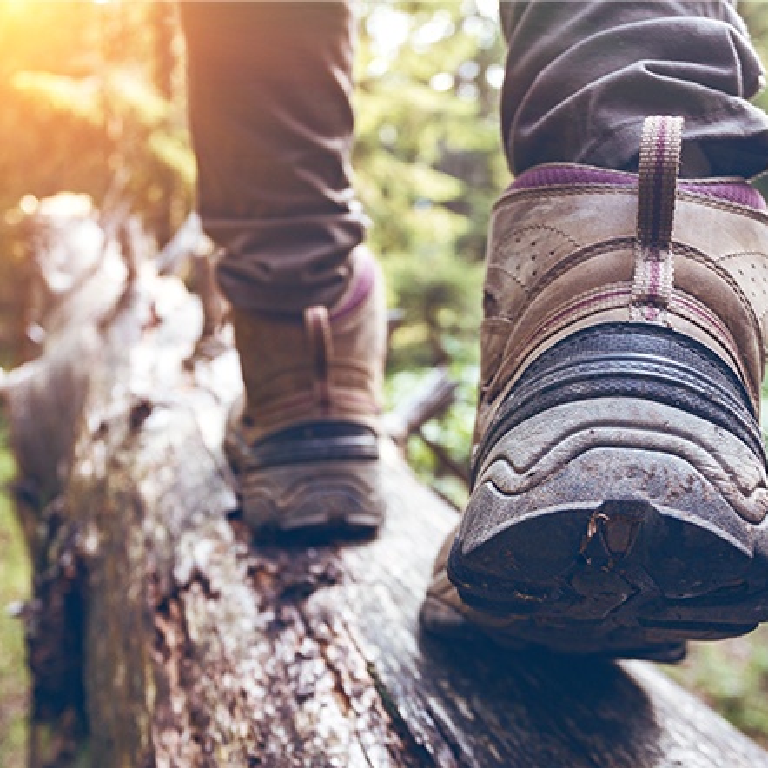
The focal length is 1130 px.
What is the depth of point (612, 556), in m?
0.32
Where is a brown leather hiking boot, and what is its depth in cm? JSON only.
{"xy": [621, 416], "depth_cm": 33.1}
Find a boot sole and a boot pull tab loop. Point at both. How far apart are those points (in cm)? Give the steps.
Boot sole: pixel (621, 530), depth ≈ 31.7 cm
Boot pull tab loop: pixel (655, 219), depth ≈ 35.1 cm
Gap in the image plane ≈ 9.3 cm
Depth gap = 35.1 − 31.7 = 3.4 cm
Distance = √(gap in the image plane² + depth gap²) = √(9.3² + 3.4²) = 9.9 cm
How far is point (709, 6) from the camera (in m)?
0.39
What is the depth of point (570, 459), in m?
0.33
